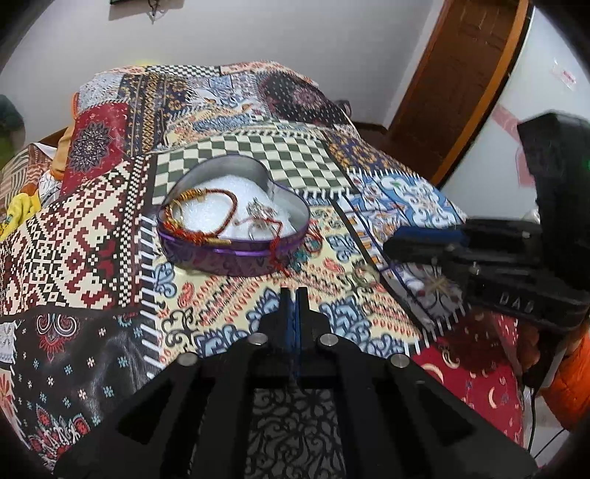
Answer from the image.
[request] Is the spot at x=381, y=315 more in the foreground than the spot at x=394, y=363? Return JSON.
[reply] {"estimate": false}
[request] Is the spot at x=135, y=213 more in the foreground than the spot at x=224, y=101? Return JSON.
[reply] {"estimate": true}
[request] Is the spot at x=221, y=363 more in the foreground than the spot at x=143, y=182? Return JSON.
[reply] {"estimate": true}
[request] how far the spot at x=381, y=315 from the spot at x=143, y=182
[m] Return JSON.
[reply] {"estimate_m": 0.224}
